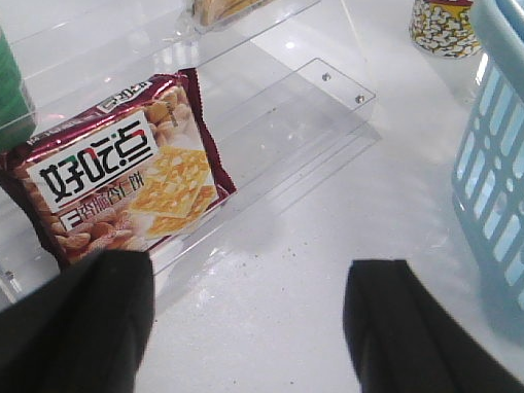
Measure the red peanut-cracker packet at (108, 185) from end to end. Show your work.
Physical size ≈ 13.6 cm
Edge pixels: (33, 225), (209, 133)
Size in the image = √((209 - 33)² + (225 - 133)²) = 199 px
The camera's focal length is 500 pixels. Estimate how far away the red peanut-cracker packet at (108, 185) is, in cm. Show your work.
Distance = focal length × physical size / size in the image = 500 × 13.6 / 199 = 34.2 cm
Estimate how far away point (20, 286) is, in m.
0.38
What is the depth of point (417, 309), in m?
0.09
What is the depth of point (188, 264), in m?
0.40
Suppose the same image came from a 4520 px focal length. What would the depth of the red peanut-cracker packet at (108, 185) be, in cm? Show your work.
Distance = focal length × physical size / size in the image = 4520 × 13.6 / 199 = 308.9 cm
